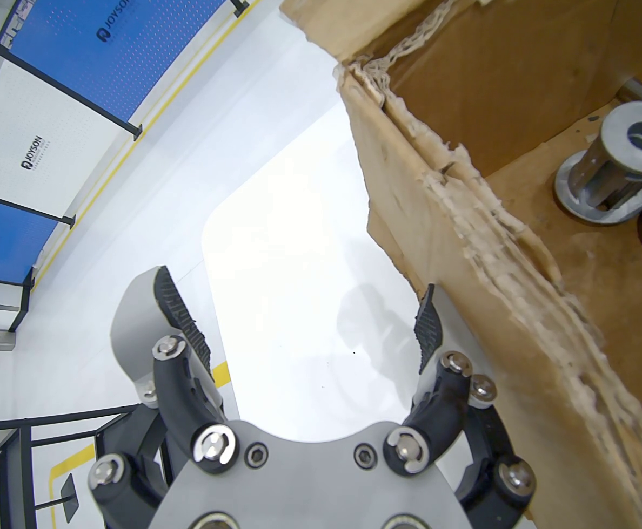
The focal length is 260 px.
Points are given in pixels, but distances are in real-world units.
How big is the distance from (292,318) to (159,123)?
8.855 feet

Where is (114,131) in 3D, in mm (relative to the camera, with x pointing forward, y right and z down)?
(2282, -1917, -1248)

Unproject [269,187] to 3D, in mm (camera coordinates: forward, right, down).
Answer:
(346, -68, -102)

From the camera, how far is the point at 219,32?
207.2 cm

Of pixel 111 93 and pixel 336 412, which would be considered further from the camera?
pixel 111 93

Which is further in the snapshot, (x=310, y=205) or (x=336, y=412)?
(x=310, y=205)

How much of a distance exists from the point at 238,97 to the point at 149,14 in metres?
1.056

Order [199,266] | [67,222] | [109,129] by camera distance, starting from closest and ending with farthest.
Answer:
[199,266] → [109,129] → [67,222]

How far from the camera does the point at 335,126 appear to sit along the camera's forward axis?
0.320 metres

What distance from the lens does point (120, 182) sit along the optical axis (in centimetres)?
228.0

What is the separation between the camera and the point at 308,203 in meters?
0.309

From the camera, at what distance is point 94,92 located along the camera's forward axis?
1.977 metres

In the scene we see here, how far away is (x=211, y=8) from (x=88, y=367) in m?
2.935

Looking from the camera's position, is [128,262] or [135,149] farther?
[135,149]

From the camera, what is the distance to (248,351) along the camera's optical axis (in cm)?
29.1

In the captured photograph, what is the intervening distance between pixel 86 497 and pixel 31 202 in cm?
278.8

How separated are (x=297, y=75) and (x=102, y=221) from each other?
2.152 meters

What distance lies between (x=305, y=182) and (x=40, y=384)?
3.508m

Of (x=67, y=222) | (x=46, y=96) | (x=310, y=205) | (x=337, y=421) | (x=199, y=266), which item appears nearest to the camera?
(x=337, y=421)

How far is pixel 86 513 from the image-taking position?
54.24 inches

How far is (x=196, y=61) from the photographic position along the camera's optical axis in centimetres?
215.2

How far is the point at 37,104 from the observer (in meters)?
1.831

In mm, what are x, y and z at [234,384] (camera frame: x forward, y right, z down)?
(286, -99, 137)
